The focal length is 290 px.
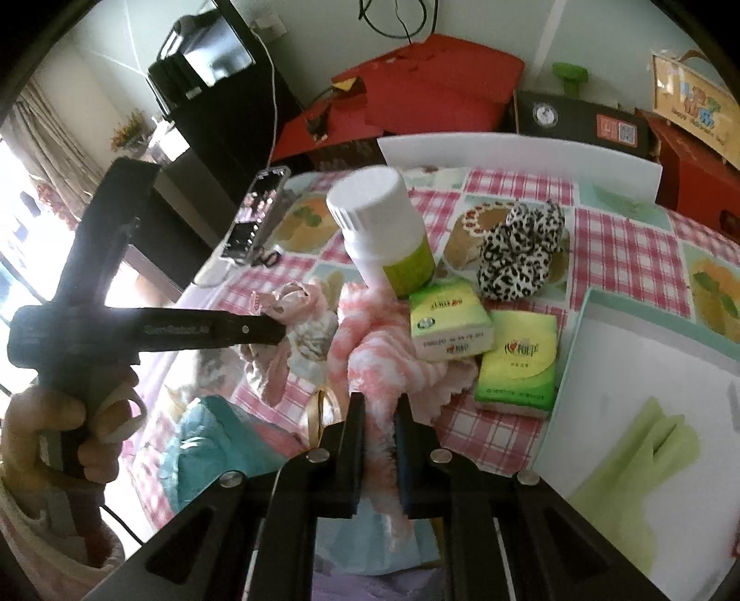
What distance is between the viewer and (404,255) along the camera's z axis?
18.1 centimetres

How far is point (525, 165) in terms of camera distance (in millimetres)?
277

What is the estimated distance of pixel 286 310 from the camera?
0.618ft

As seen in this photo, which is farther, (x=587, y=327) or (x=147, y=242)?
(x=147, y=242)

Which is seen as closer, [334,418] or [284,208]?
[334,418]

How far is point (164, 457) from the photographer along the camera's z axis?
0.13 m

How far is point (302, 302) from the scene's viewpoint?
193mm

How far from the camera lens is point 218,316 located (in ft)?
0.39

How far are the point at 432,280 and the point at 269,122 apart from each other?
602 millimetres

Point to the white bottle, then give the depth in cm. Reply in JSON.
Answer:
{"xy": [383, 230], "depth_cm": 16.5}

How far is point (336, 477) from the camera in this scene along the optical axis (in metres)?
0.07

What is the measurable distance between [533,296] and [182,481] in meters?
0.26

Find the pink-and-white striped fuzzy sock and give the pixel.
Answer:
[393,351]

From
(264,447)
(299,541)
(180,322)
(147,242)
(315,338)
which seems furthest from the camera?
(147,242)

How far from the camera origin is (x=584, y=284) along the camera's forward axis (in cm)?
17.6

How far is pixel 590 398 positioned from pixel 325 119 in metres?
0.58

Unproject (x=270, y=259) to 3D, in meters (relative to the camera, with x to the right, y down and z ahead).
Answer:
(-0.131, -0.084, 0.336)

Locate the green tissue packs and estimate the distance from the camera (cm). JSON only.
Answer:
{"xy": [448, 323], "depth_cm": 15.9}

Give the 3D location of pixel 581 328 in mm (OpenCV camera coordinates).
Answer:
(141, 1, 157)

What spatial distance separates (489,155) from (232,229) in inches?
15.15
